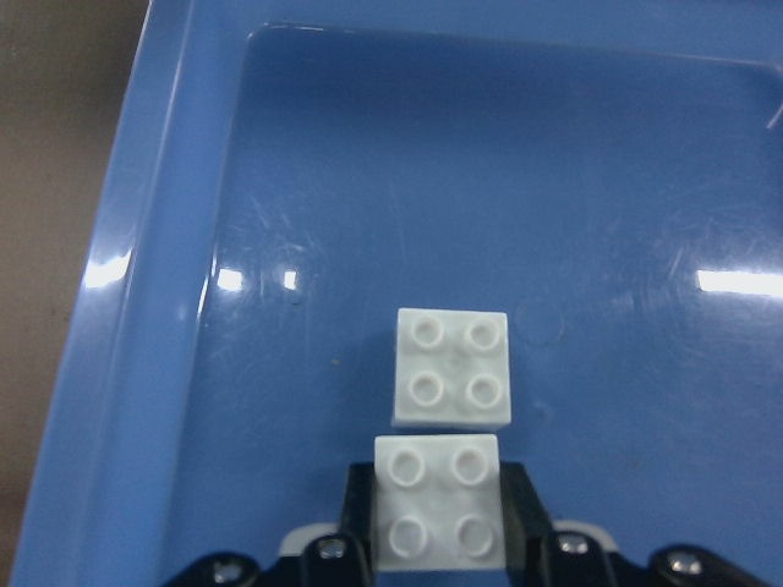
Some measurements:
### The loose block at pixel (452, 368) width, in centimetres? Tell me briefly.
Looks like 3.2 cm.

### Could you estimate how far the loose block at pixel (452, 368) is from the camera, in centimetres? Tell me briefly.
Looks like 15.6 cm.

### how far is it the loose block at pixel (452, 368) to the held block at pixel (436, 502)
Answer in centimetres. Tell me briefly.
It's about 3.5 cm.

